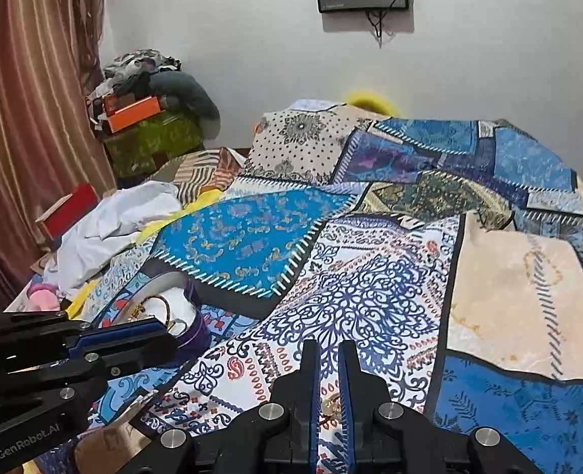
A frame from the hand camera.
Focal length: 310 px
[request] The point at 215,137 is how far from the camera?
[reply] Approx. 186.3 centimetres.
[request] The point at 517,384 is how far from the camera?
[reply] Approx. 15.4 centimetres.
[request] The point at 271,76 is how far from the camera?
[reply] Approx. 149.9 centimetres.
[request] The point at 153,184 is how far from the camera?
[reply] Approx. 102.2 centimetres.
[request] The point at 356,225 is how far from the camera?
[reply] Approx. 36.6 centimetres.
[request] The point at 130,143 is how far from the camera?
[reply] Approx. 149.8 centimetres.
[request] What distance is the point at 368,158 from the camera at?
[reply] Approx. 65.4 centimetres.
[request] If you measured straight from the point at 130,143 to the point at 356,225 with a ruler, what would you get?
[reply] Approx. 157.1 centimetres.
